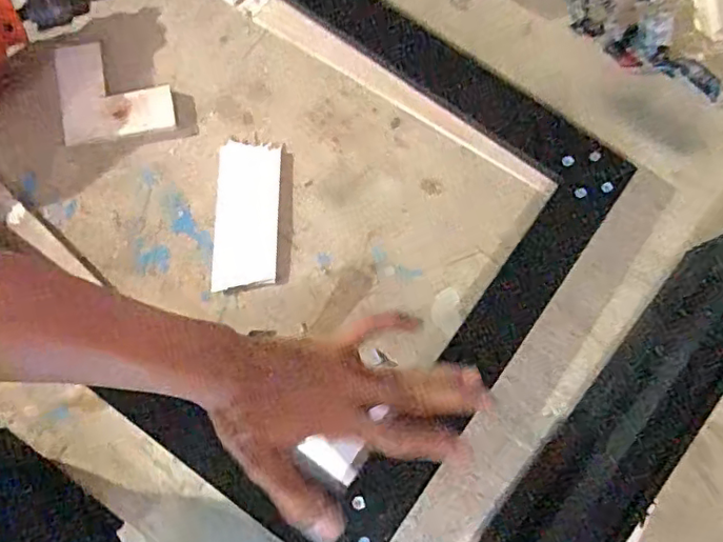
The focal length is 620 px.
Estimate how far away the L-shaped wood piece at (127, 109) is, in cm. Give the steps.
Endpoints: (58, 95), (173, 96)
Actual size ≈ 9.7 cm
Size in the image = sqrt((173 - 58)^2 + (96 - 95)^2) = 115 px
Distance = focal length * actual size / size in the image = 620 * 9.7 / 115 = 52.3 cm
